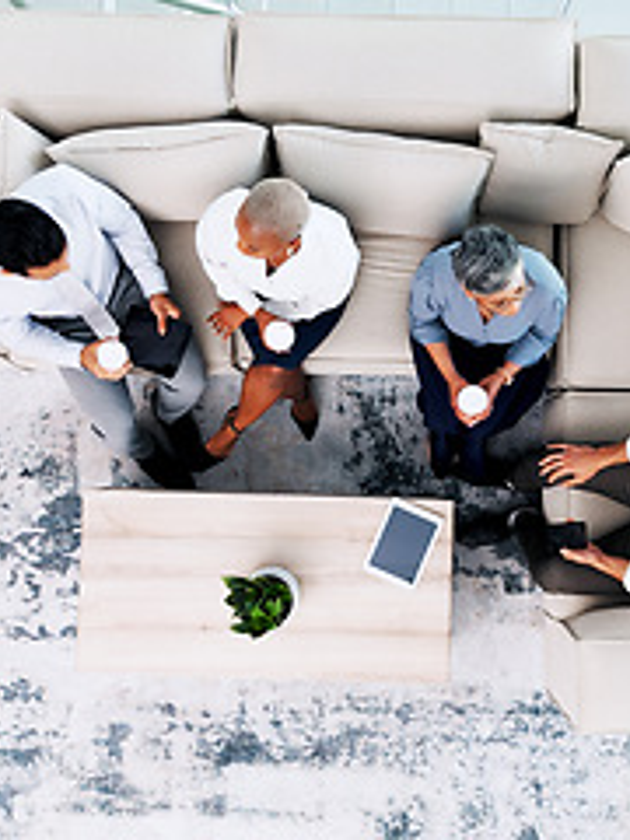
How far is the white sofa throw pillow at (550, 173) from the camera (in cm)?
222.7
